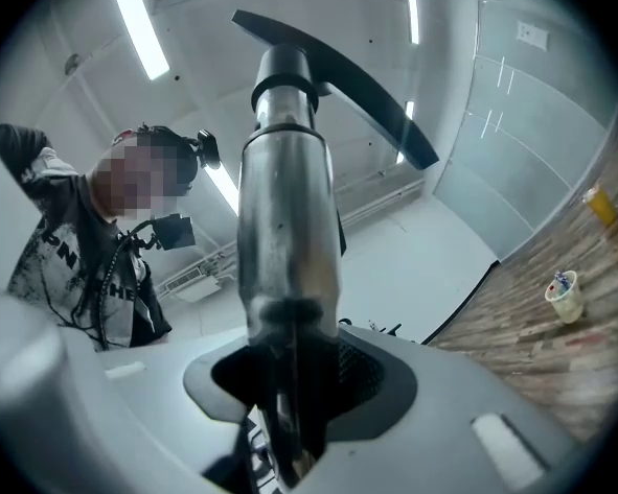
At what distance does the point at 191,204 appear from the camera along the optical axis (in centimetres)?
221.1

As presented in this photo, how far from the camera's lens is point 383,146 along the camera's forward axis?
3.119 metres

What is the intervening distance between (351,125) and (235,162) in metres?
2.224

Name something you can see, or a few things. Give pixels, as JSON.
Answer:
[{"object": "wand", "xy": [287, 226]}]

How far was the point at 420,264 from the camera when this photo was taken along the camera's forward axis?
2.731 meters

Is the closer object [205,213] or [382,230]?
[205,213]

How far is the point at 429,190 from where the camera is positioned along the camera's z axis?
3303 millimetres

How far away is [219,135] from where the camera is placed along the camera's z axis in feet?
5.740

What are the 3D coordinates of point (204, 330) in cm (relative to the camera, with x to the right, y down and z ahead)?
(-227.6, 184.7, 282.5)

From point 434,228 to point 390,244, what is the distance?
1187 millimetres

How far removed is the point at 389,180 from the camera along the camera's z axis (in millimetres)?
3649

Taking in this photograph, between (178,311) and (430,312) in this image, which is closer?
(430,312)

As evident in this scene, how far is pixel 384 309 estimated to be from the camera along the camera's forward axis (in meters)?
2.507

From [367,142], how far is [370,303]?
10.629 feet

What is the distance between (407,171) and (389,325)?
12.280 ft

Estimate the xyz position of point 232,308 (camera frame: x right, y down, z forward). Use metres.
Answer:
(-1.593, 1.302, 2.981)

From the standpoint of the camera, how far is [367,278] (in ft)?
9.325
